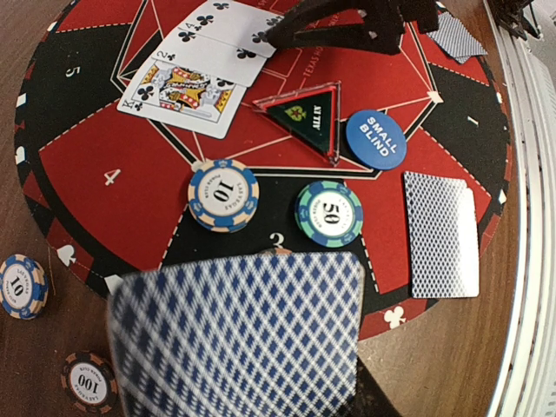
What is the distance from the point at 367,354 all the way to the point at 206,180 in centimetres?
14.4

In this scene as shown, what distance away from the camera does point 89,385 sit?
4.94 inches

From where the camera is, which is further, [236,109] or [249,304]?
[236,109]

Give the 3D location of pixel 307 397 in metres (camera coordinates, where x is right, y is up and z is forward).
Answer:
(0.005, -0.042, 0.060)

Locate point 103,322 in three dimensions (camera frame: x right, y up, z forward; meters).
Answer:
(-0.110, -0.064, 0.146)

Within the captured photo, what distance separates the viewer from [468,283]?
0.599 ft

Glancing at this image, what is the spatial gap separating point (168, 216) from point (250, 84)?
10.7 cm

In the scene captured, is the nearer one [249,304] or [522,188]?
[249,304]

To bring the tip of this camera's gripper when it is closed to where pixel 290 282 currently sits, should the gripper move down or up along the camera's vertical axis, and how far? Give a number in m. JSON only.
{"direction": "up", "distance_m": 0.040}

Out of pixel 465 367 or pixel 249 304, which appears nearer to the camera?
pixel 249 304

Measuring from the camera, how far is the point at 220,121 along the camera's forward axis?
0.601ft

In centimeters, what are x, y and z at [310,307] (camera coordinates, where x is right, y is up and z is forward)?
(0.5, -1.9, 6.1)

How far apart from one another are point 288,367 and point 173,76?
0.20m

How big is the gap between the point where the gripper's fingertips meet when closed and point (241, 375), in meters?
0.05

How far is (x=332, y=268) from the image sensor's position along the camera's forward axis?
6.5 cm

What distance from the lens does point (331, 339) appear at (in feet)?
0.21

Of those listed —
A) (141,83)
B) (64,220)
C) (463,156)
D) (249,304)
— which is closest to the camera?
(249,304)

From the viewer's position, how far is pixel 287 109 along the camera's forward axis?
190 millimetres

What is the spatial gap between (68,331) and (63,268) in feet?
0.13

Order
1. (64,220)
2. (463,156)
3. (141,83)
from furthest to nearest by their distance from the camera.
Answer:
(463,156), (141,83), (64,220)

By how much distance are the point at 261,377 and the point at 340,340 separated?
0.85 inches

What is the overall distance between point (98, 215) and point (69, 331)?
0.08 meters

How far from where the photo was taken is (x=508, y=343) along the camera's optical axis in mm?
182

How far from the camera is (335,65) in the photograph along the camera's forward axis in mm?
212

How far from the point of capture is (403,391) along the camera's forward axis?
16.2 cm

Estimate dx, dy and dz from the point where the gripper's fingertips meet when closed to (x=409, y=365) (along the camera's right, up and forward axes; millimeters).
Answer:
(82, -46, 74)

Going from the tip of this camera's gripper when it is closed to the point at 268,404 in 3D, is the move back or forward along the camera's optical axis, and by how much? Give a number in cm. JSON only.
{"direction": "back", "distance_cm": 3.8}
